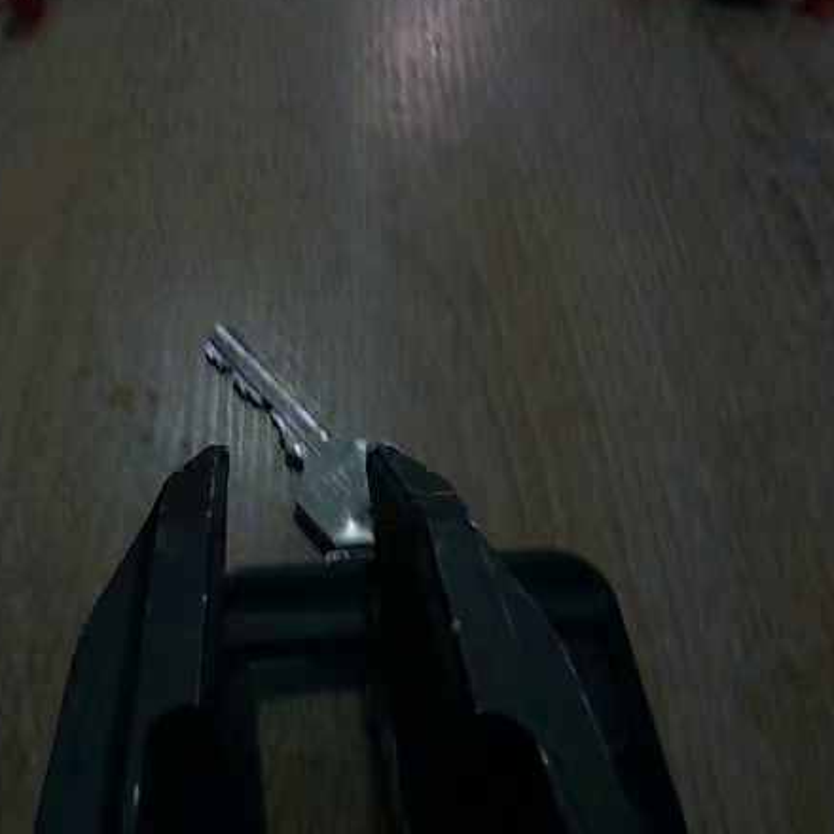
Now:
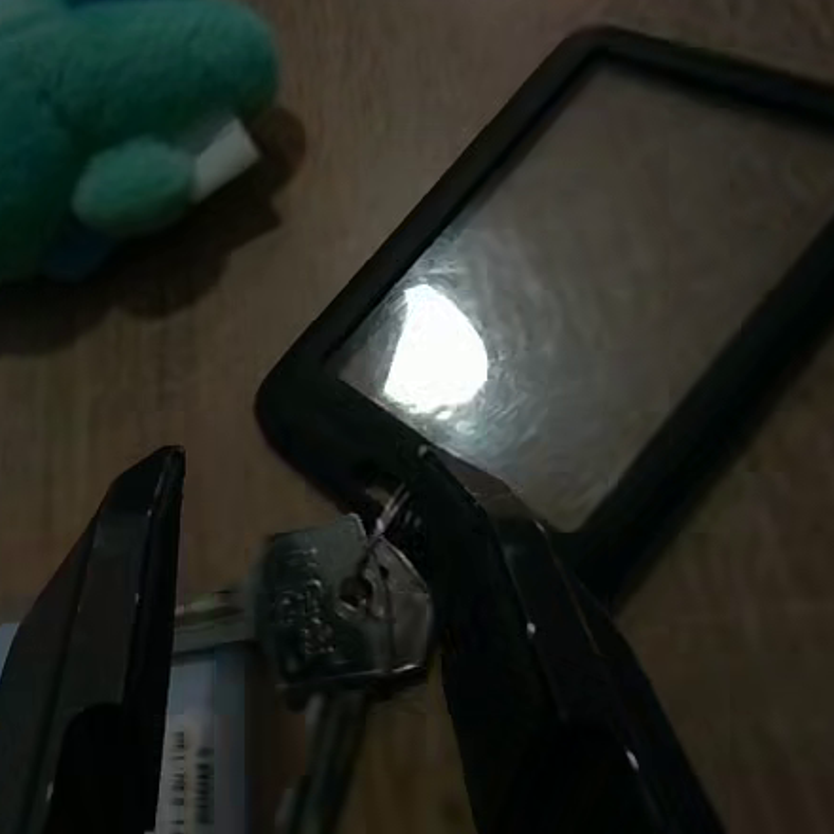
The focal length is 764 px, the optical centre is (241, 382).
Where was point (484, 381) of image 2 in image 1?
out of view
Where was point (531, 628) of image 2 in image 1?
on the gripper
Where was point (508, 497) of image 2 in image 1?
on the gripper
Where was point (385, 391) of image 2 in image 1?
out of view
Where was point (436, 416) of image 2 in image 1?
out of view
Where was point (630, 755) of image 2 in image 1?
on the gripper
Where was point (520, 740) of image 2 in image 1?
on the gripper
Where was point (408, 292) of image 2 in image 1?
out of view
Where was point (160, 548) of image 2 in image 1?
on the gripper
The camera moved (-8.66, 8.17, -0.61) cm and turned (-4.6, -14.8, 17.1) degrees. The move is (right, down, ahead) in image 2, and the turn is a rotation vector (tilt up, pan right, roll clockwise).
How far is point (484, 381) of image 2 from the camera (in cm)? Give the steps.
Same point in image 1: out of view, so can't triangulate
Depth by eye ≈ 13.5 cm
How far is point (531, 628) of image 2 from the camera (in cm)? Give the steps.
Same point in image 1: it moves with the camera, so can't triangulate
Depth by eye ≈ 7.1 cm
